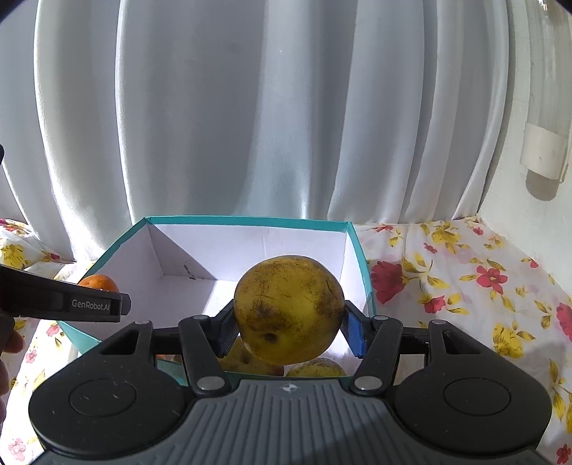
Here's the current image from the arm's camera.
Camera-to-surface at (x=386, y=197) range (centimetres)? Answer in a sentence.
I'd say 47.4 centimeters.
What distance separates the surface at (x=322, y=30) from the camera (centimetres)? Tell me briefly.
About 29.2 centimeters from the camera.
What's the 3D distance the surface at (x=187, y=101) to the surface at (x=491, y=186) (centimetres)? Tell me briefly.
Around 63.9 centimeters.
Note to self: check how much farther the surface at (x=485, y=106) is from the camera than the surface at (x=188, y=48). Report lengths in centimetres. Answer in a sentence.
The gap is 10.4 centimeters.
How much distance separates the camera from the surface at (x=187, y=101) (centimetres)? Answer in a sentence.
The depth is 32.1 centimeters.
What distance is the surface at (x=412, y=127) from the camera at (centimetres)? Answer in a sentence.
It's roughly 38.5 centimeters from the lens.
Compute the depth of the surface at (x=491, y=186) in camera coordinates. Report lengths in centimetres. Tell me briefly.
About 48.1 centimeters from the camera.
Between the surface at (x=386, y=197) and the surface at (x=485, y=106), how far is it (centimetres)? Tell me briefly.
approx 30.3 centimeters
